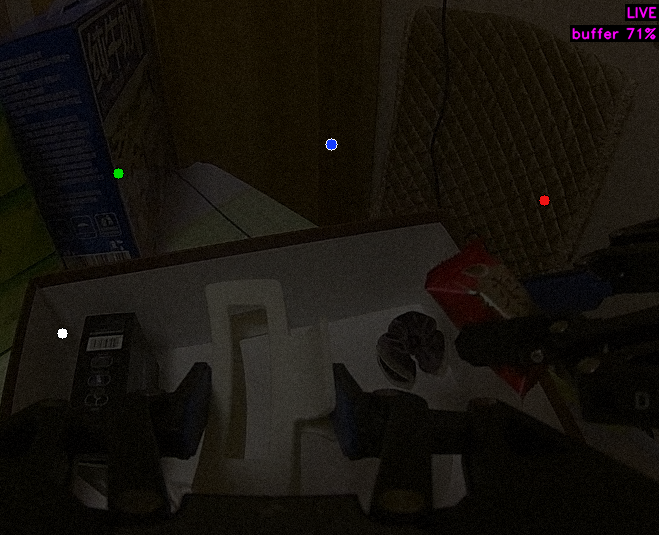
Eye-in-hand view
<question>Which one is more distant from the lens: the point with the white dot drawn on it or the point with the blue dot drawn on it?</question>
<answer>The point with the blue dot drawn on it.</answer>
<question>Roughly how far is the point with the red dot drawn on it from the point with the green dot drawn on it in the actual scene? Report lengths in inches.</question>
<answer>About 26 in.</answer>
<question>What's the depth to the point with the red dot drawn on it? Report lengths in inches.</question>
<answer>About 28 in.</answer>
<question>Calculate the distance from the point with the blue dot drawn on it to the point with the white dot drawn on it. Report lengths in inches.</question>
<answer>About 26 in.</answer>
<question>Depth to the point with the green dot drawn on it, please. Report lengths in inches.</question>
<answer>About 15 in.</answer>
